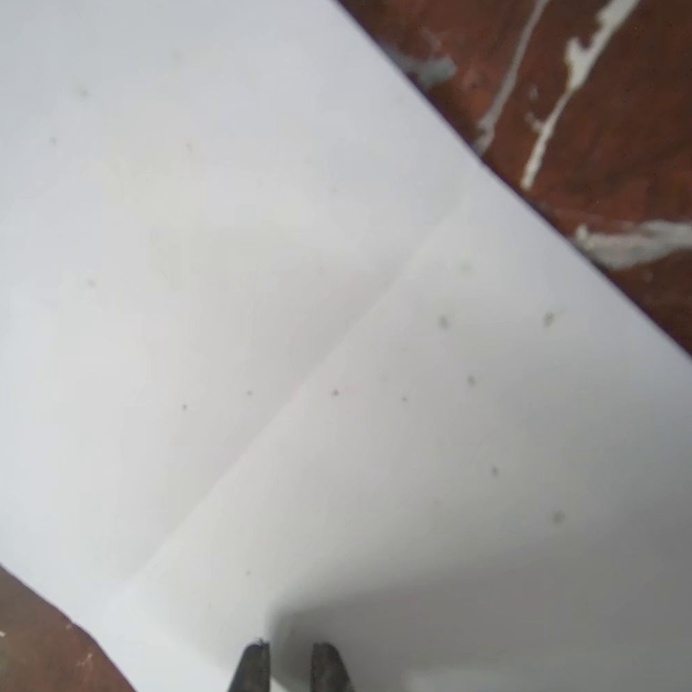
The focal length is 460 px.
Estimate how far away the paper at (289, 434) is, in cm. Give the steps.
Physical size ~ 12.4 cm
Edge pixels: (94, 635), (518, 200)
Size in the image = sqrt((518 - 94)**2 + (635 - 200)**2) = 607 px
Depth = focal length * physical size / size in the image = 460 * 12.4 / 607 = 9.4 cm
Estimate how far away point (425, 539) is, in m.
0.08
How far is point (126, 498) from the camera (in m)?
0.10
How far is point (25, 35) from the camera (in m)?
0.09
